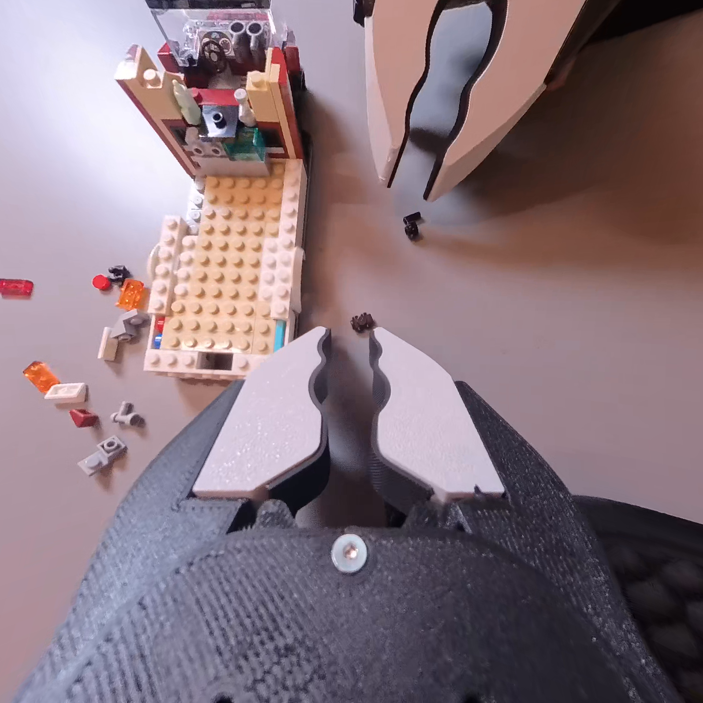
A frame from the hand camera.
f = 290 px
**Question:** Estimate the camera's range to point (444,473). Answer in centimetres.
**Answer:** 6.7 centimetres

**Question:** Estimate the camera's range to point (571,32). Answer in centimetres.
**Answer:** 9.9 centimetres

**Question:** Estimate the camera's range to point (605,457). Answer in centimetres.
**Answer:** 13.7 centimetres

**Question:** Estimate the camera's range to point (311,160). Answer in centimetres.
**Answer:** 16.9 centimetres

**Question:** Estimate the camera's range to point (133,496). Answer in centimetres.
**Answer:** 6.2 centimetres

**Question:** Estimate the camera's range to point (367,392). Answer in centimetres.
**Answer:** 14.6 centimetres

